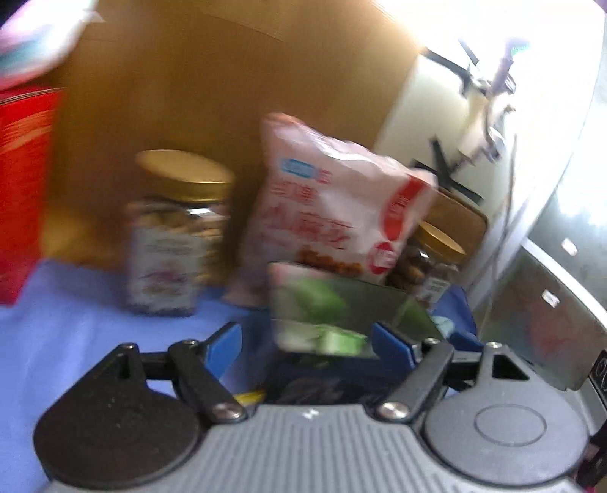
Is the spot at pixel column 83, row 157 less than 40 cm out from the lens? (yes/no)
Yes.
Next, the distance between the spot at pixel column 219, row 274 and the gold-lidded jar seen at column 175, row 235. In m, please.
0.137 m.
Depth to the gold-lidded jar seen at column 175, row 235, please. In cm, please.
22.9 cm.
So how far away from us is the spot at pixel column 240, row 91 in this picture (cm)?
25.5 cm.
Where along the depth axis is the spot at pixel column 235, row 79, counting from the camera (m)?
0.246 m.
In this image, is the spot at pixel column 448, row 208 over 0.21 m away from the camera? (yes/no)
Yes.
